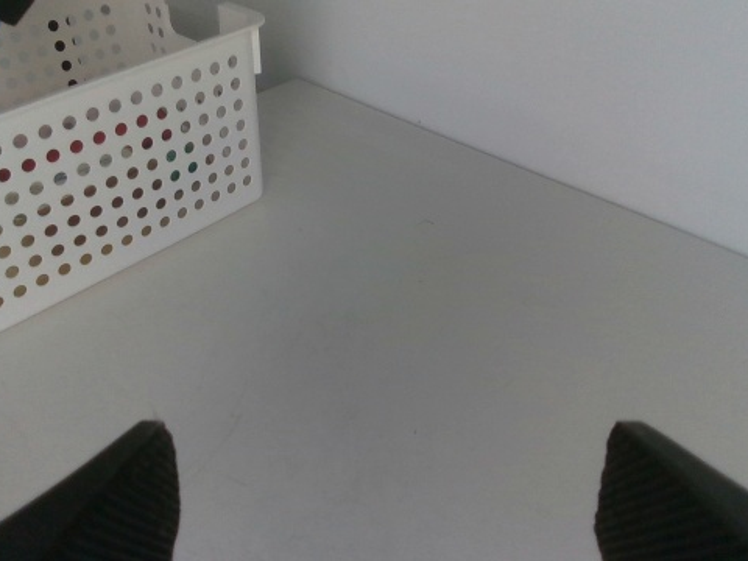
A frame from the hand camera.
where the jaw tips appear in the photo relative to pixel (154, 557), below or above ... above
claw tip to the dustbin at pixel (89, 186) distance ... 15 inches
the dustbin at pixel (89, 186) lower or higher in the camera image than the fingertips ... higher
